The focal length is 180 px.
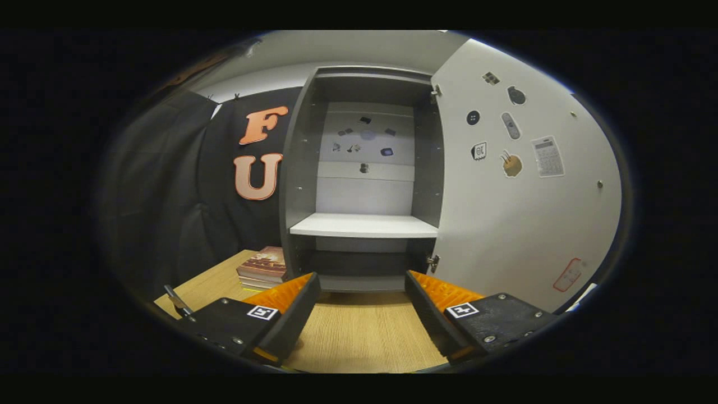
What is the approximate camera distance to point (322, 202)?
2.342ft

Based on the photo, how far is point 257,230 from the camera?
979mm

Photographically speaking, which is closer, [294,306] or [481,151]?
[294,306]

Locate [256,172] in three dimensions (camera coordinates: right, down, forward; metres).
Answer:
(-0.615, -0.228, 0.913)

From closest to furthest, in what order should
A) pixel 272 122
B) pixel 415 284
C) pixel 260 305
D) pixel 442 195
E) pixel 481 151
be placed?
1. pixel 260 305
2. pixel 415 284
3. pixel 481 151
4. pixel 442 195
5. pixel 272 122

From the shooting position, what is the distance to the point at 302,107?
36.8cm

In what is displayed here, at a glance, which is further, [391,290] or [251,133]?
[251,133]

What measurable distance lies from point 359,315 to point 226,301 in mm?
502

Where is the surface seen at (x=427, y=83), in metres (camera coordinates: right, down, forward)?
(0.230, -0.478, 0.439)

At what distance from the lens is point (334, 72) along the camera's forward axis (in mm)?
433

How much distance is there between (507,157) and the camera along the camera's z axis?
0.183 meters

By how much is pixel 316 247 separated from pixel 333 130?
1.908 ft

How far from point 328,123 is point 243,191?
2.313 feet

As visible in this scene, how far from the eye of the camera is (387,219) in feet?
2.029

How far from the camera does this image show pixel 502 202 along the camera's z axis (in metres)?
0.202

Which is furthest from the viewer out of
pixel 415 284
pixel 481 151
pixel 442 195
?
pixel 442 195

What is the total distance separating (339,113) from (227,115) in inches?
37.39

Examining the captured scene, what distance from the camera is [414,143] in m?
0.696

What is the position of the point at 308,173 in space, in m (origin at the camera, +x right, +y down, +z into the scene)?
(-0.167, -0.122, 0.551)

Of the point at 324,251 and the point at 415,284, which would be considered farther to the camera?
the point at 324,251

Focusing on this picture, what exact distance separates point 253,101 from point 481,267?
4.845 ft

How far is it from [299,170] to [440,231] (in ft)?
1.362

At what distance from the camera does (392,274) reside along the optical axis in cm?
59.0
